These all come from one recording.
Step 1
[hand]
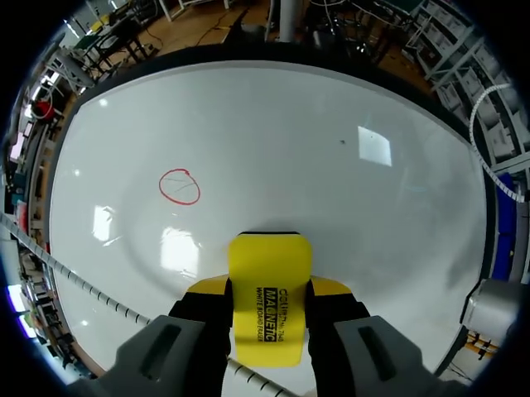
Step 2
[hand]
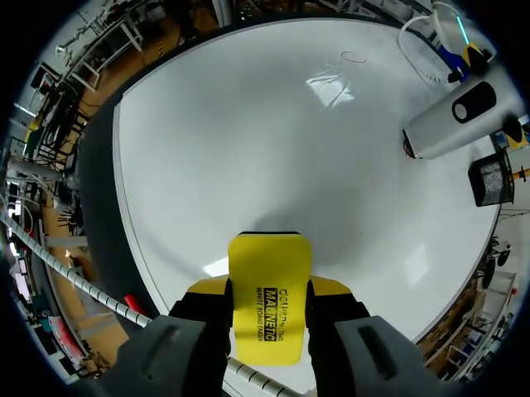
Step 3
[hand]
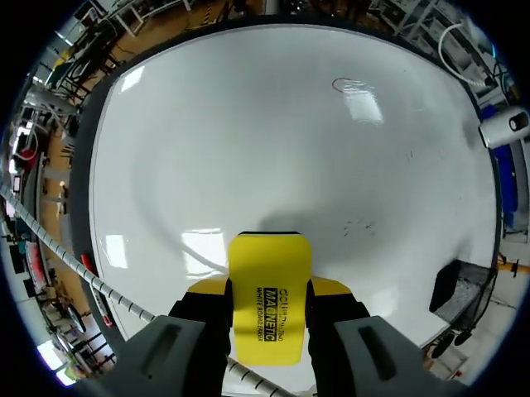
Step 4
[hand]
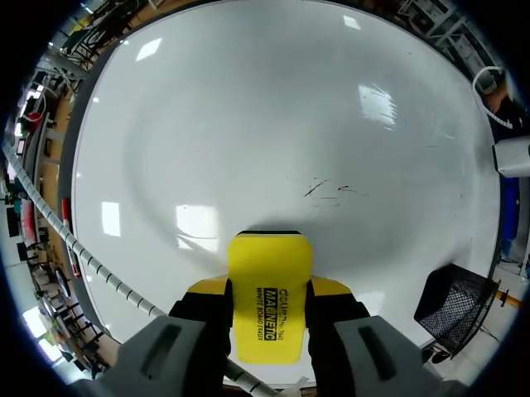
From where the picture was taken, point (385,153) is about 13 cm away.
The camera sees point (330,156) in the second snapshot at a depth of 16 cm.
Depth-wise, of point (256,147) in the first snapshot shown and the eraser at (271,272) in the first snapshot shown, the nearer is the eraser at (271,272) in the first snapshot shown.
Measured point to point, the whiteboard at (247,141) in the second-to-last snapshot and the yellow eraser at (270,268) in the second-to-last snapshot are 12 cm apart.
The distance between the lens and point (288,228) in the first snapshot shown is 13 cm.
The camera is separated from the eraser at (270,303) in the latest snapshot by 9 cm.
